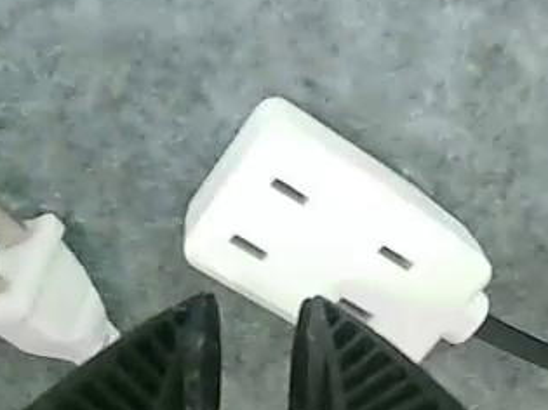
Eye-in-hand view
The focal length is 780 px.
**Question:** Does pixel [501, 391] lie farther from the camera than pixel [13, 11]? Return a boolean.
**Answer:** true

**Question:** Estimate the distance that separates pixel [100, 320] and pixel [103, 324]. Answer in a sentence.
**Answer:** Pixel [100, 320] and pixel [103, 324] sit about 2 millimetres from each other.

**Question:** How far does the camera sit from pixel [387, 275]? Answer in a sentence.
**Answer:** Pixel [387, 275] lies at roughly 140 millimetres from the camera.

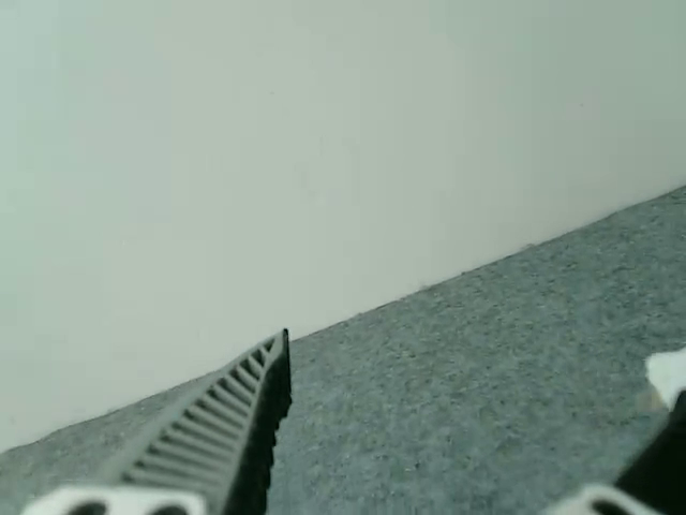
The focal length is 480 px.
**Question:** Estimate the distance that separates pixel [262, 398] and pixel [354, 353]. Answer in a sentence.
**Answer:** Pixel [262, 398] and pixel [354, 353] sit about 384 millimetres from each other.

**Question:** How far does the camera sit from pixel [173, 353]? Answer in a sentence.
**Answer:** Pixel [173, 353] lies at roughly 531 millimetres from the camera.

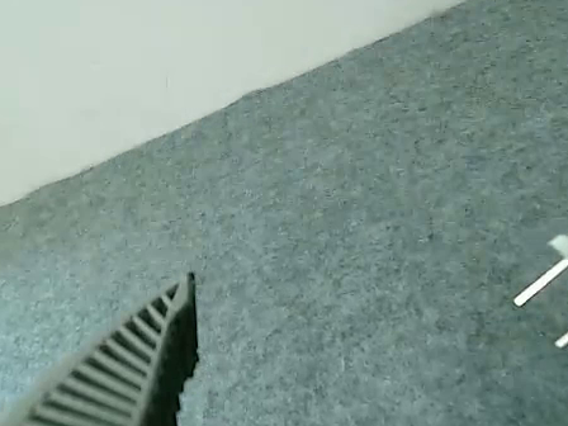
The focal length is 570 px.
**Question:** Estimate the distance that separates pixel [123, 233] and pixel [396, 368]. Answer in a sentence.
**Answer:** Pixel [123, 233] and pixel [396, 368] sit about 291 millimetres from each other.

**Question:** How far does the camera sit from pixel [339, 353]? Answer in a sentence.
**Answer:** Pixel [339, 353] lies at roughly 371 millimetres from the camera.

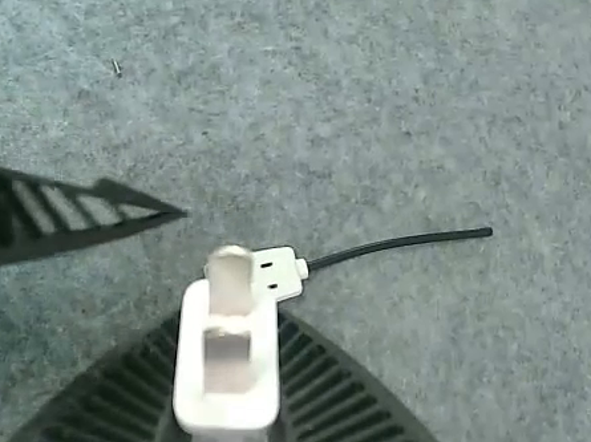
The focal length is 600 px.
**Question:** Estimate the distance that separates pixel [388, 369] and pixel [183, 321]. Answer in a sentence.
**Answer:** Pixel [388, 369] and pixel [183, 321] sit about 264 millimetres from each other.

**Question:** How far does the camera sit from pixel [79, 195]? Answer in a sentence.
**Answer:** Pixel [79, 195] lies at roughly 90 millimetres from the camera.

